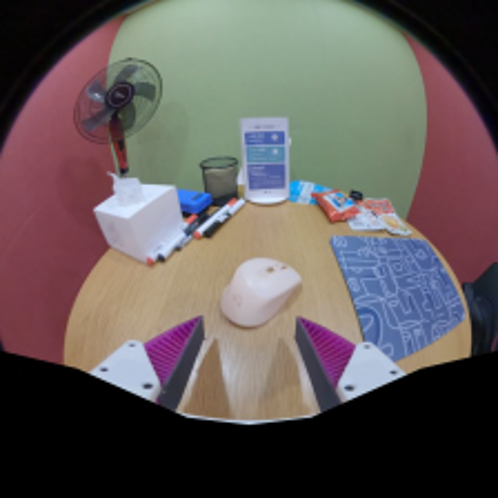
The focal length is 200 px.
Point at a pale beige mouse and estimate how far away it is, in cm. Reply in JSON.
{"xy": [259, 287], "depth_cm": 21.9}
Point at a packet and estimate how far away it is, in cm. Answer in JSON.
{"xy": [336, 205], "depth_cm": 39.5}
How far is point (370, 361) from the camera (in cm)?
7.5
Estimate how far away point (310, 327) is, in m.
0.134
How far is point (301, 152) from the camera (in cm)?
109.0
